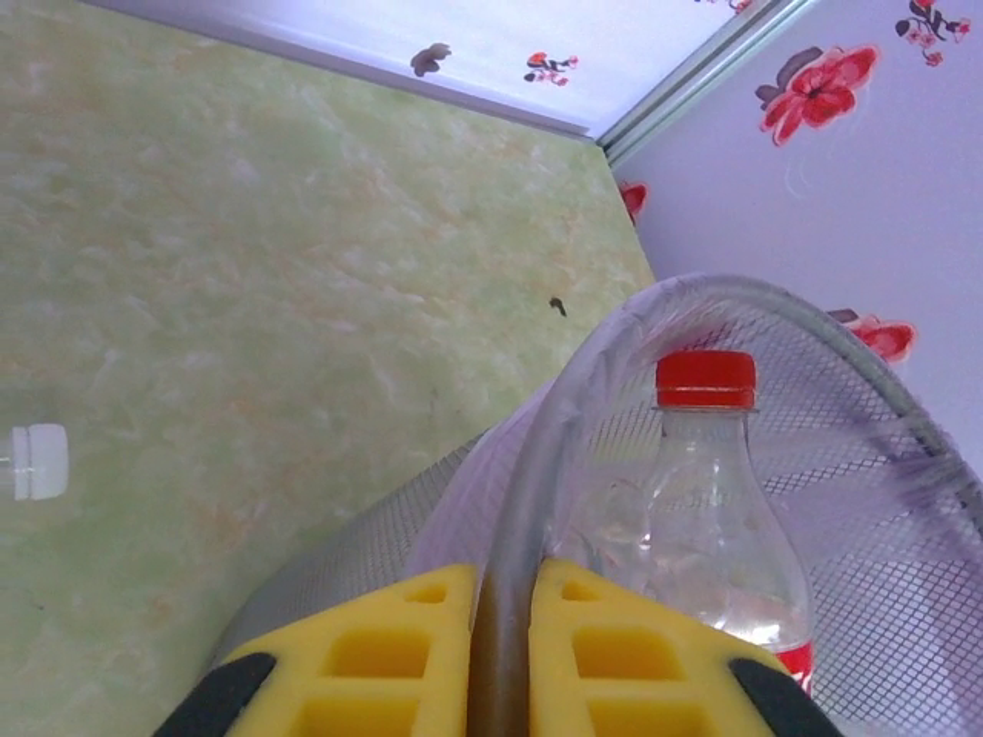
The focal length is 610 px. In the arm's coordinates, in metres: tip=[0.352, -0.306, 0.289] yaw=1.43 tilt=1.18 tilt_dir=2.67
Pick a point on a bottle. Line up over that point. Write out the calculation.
Bottle: at (714, 507)
Going straight down, the gripper lands at: (498, 556)
Error right in the picture ≈ 0.100 m
Error up in the picture ≈ 0.035 m
Picture right, in the arm's axes = (cos(yaw), sin(yaw)) = (cos(1.43), sin(1.43)) = (0.140, 0.990)
Picture up, in the arm's axes = (-sin(yaw), cos(yaw)) = (-0.990, 0.140)
Move = error right × picture right + error up × picture up = 0.100 × (0.140, 0.990) + 0.035 × (-0.990, 0.140) = (-0.021, 0.104) m
New position = tip + move = (0.352, -0.306) + (-0.021, 0.104) = (0.331, -0.202) m
Distance to move = √((-0.021)² + 0.104²) = 0.106 m
Already lined up (within 0.02 m)? 0.106 ≥ 0.02, so no
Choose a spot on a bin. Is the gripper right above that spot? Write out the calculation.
Bin: at (906, 446)
Going straight down, the gripper lands at: (498, 556)
Error right in the picture ≈ 0.198 m
Error up in the picture ≈ 0.075 m
Picture right, in the arm's axes = (cos(yaw), sin(yaw)) = (cos(1.43), sin(1.43)) = (0.140, 0.990)
Picture up, in the arm's axes = (-sin(yaw), cos(yaw)) = (-0.990, 0.140)
Move = error right × picture right + error up × picture up = 0.198 × (0.140, 0.990) + 0.075 × (-0.990, 0.140) = (-0.047, 0.207) m
New position = tip + move = (0.352, -0.306) + (-0.047, 0.207) = (0.305, -0.099) m
Distance to move = √((-0.047)² + 0.207²) = 0.212 m
Lined up (within 0.02 m)? 0.212 ≥ 0.02, so no
